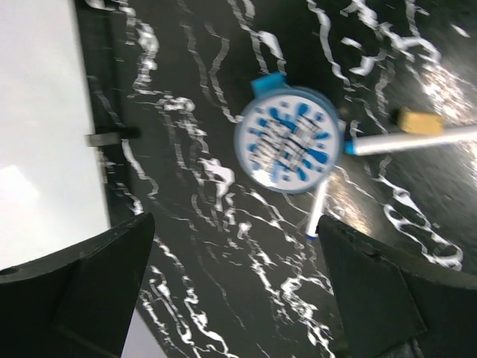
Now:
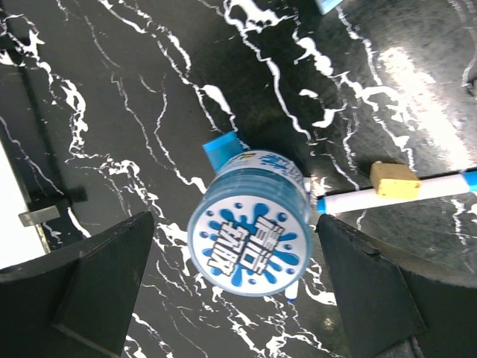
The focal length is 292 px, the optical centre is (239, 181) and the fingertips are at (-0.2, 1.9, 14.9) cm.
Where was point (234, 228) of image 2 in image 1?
[277, 125]
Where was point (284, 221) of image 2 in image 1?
[320, 121]
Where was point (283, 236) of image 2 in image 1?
[318, 136]
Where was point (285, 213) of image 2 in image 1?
[323, 114]
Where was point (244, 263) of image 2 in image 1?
[281, 160]
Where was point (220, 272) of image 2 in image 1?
[259, 168]
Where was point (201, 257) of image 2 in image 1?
[245, 152]
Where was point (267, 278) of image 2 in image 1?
[300, 175]
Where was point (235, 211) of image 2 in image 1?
[281, 109]
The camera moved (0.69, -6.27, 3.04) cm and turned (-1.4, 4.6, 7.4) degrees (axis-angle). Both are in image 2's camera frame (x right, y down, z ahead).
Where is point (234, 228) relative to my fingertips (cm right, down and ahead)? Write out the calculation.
Same point in image 1: (277, 125)
Lens distortion: small
Without the rotation = (277, 125) rotated by (1.4, -4.6, -7.4) degrees = (246, 115)
Disparity in y = 115 - 228 = -113 px
Pixels from centre = 115 - 181 = -66 px
Depth = (focal length * move down - pixels from centre * move ahead) / disparity = (292 * (-6.27) - (-66) * 3.04) / (-113) = (-1830.84 - (-200.64)) / (-113) = -1630.2 / (-113) = 14.4 cm
Right of the camera = (x - centre x) * depth / focal length = (234 - 239) * 14.4 / 292 = -0.2 cm
Down from the camera = (y - centre y) * depth / focal length = (228 - 181) * 14.4 / 292 = 2.3 cm
Offset = (right, down, depth) - fingertips = (-0.2, 2.3, 14.4) - (-0.2, 1.9, 14.9) = (0.0, 0.4, -0.5) cm
Is that point where the fingertips would close? yes
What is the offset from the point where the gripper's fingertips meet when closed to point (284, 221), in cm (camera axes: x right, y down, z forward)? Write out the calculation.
Same point in image 1: (320, 121)
Lens distortion: small
Without the rotation = (320, 121) rotated by (1.4, -4.6, -7.4) degrees = (287, 106)
Disparity in y = 106 - 221 = -115 px
Pixels from centre = 106 - 181 = -75 px
Depth = (focal length * move down - pixels from centre * move ahead) / disparity = (292 * (-6.27) - (-75) * 3.04) / (-115) = (-1830.84 - (-228)) / (-115) = -1602.84 / (-115) = 13.9 cm
Right of the camera = (x - centre x) * depth / focal length = (284 - 239) * 13.9 / 292 = 2.1 cm
Down from the camera = (y - centre y) * depth / focal length = (221 - 181) * 13.9 / 292 = 1.9 cm
Offset = (right, down, depth) - fingertips = (2.1, 1.9, 13.9) - (-0.2, 1.9, 14.9) = (2.3, 0.0, -1.0) cm
Is that point where the fingertips would close? maybe
